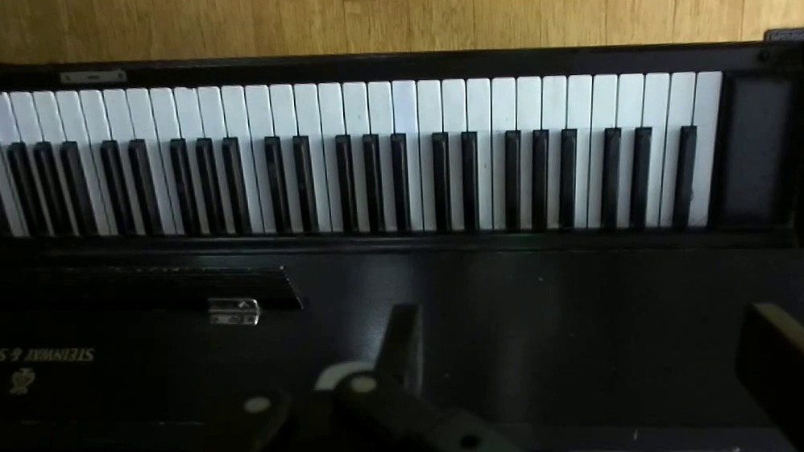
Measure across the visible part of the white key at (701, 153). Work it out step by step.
Real span: about 14.4 cm
Endpoints: (694, 226), (710, 72)
Span in pixels = sqrt((710 - 694)^2 + (226 - 72)^2) = 155 px
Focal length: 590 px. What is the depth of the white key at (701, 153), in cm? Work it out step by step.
Depth = focal length * real span / span in pixels = 590 * 14.4 / 155 = 54.8 cm
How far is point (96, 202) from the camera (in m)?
0.61
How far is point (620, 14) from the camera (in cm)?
121.0
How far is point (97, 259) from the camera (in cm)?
59.4
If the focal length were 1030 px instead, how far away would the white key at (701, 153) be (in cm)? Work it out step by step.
Depth = focal length * real span / span in pixels = 1030 * 14.4 / 155 = 95.7 cm
